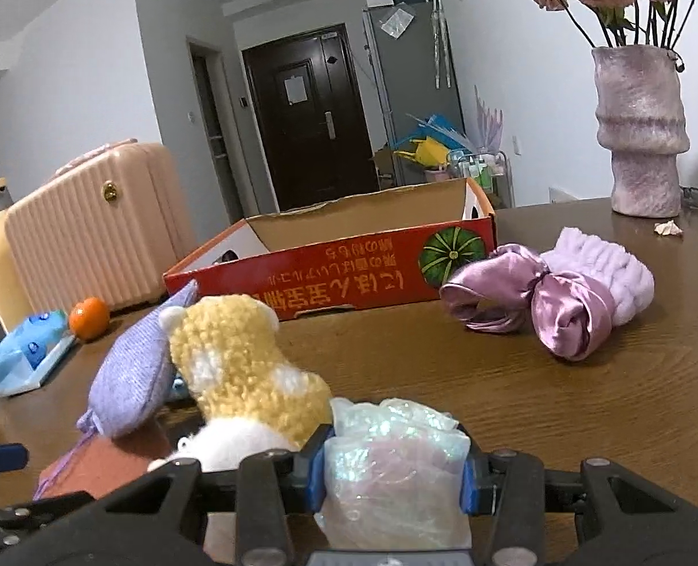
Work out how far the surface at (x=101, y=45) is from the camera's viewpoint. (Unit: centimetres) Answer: I'd estimate 228.9 cm.
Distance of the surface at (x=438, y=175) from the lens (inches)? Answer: I'd say 101.4 in.
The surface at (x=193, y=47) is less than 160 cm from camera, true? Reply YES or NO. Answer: NO
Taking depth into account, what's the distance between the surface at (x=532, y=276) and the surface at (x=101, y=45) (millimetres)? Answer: roughly 3255 mm
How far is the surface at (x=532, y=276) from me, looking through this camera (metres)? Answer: Looks like 0.268 m.
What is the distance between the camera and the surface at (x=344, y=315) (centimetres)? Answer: Approximately 39.3 cm.
